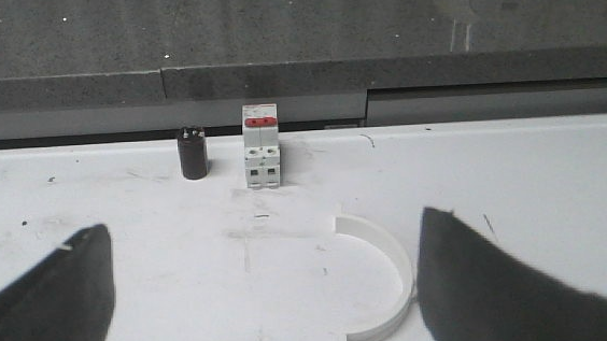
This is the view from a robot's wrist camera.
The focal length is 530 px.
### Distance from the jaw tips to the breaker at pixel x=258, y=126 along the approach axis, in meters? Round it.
Moving straight along its axis, the tool tip reaches the level of the breaker at pixel x=258, y=126 after 0.38 meters.

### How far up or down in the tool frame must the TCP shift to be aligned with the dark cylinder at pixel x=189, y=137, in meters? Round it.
In the gripper frame, the vertical correction needed to align with the dark cylinder at pixel x=189, y=137 is 0.14 meters down.

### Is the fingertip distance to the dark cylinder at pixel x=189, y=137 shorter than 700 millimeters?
Yes.

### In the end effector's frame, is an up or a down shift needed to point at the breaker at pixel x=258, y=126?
In the end effector's frame, the vertical direction toward the breaker at pixel x=258, y=126 is down.

